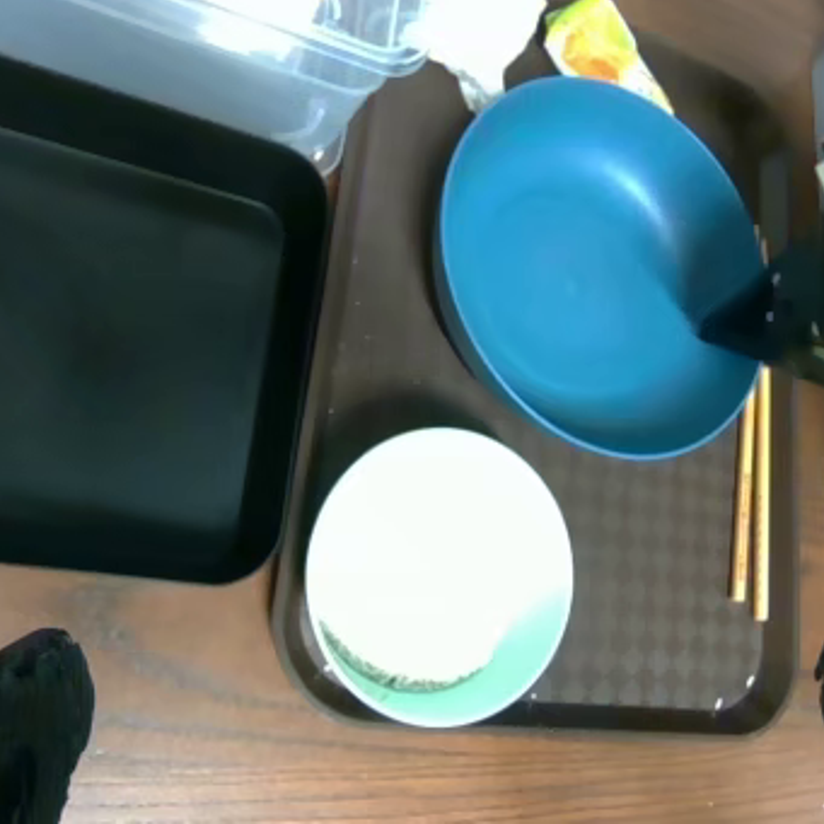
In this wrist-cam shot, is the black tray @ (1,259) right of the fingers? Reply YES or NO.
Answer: NO
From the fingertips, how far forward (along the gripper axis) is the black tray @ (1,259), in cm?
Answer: 23.4
